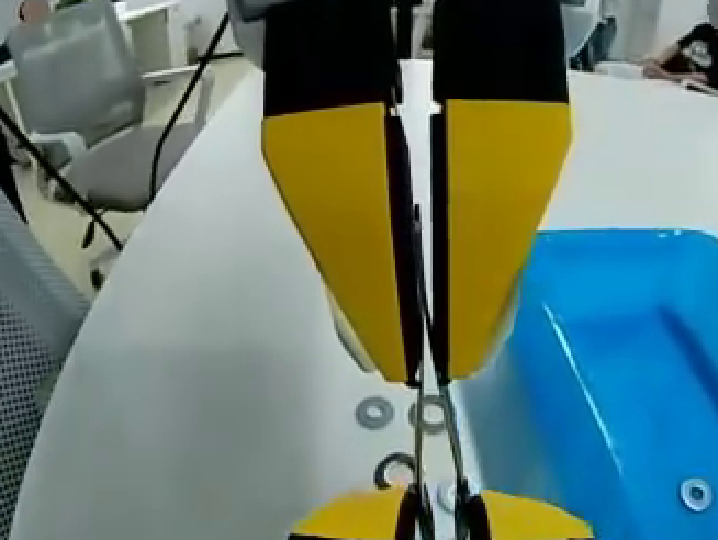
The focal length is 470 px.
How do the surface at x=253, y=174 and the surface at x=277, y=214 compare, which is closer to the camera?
The surface at x=277, y=214
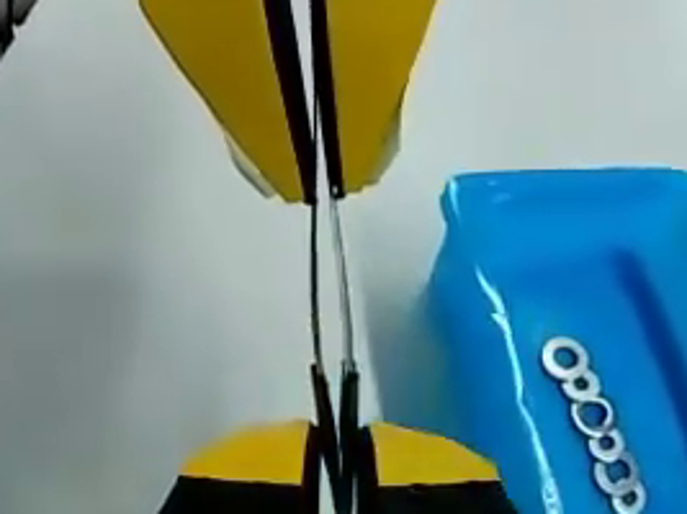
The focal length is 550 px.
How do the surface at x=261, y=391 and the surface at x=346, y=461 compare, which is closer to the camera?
The surface at x=346, y=461
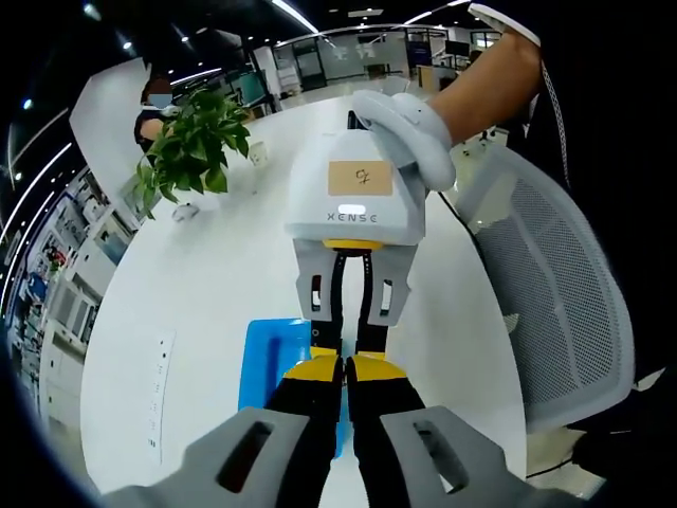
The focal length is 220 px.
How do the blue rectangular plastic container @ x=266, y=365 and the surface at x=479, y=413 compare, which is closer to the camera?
The surface at x=479, y=413
